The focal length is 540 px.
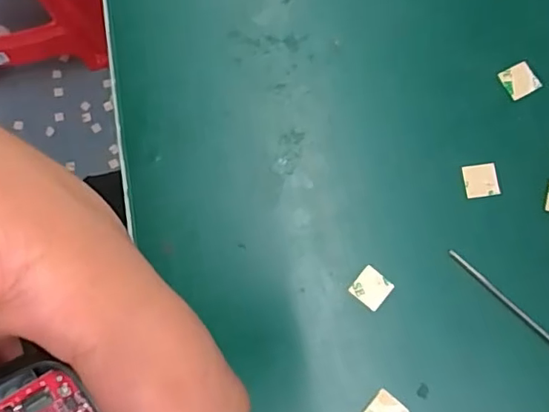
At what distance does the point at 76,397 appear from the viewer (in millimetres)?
105

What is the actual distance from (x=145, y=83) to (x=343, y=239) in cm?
12.1

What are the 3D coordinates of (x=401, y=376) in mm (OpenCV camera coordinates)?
(56, 76, 237)

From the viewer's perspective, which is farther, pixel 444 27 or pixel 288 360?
pixel 444 27

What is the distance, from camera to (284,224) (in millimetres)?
250

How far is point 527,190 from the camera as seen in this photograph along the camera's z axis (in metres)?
0.252

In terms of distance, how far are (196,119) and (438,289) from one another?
0.138 metres

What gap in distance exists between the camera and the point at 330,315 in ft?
0.799

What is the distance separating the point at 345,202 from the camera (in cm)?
25.2

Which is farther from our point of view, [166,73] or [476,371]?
[166,73]

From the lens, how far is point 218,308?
24.4 cm

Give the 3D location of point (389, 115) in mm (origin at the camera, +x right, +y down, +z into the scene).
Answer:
(56, -43, 259)

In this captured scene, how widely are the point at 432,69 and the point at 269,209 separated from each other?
4.13 inches

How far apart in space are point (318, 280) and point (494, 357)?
84mm

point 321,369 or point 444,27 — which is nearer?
point 321,369

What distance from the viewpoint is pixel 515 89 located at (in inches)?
10.26

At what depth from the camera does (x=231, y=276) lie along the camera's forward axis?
0.246 metres

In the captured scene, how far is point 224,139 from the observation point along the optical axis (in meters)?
0.257

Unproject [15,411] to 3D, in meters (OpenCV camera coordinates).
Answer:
(-0.049, 0.039, 0.103)

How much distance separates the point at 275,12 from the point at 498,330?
0.185 meters

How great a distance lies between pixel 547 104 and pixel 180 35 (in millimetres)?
182
